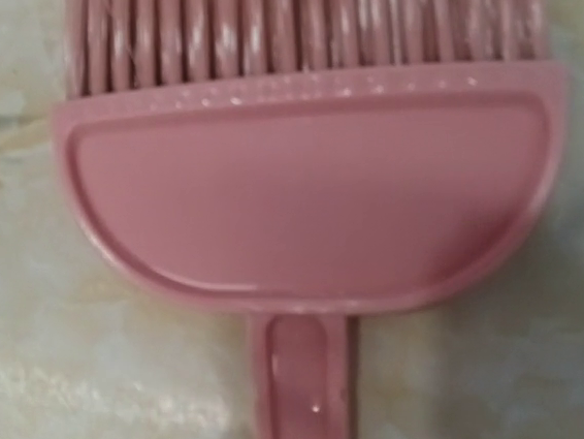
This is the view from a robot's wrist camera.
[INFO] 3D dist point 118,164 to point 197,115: 26 millimeters
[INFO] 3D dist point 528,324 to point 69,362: 120 millimeters
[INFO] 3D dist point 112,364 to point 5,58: 91 millimeters
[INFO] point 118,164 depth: 130 millimeters
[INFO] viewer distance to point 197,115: 123 millimeters
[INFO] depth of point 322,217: 123 millimeters
